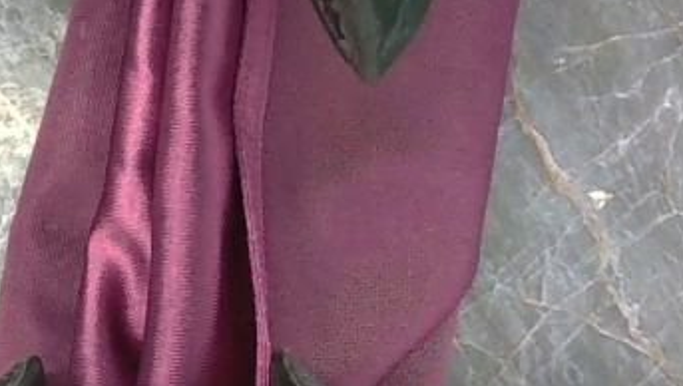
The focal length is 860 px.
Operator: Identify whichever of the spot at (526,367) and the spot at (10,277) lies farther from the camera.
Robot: spot at (526,367)
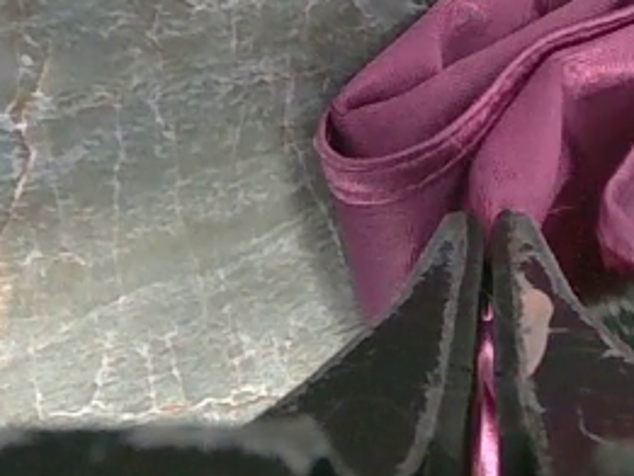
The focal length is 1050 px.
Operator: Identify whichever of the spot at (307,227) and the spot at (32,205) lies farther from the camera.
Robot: spot at (307,227)
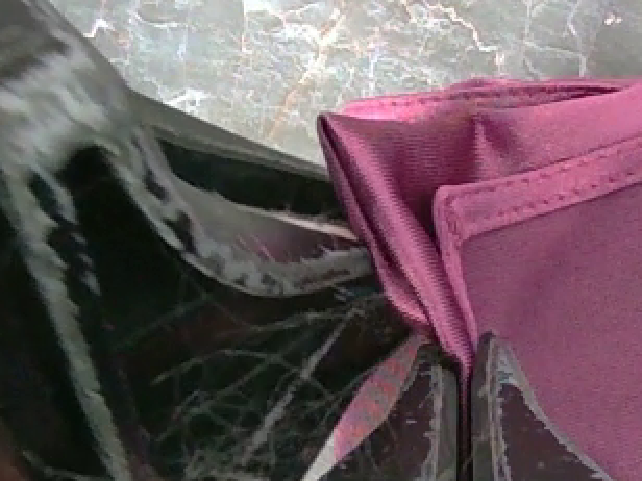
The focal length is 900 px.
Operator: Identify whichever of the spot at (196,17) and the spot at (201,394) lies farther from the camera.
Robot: spot at (196,17)
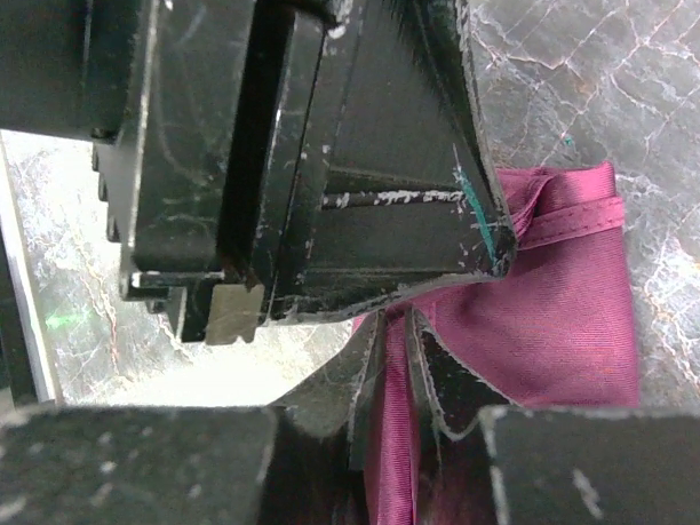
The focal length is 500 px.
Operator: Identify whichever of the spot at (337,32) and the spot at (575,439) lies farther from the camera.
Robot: spot at (337,32)
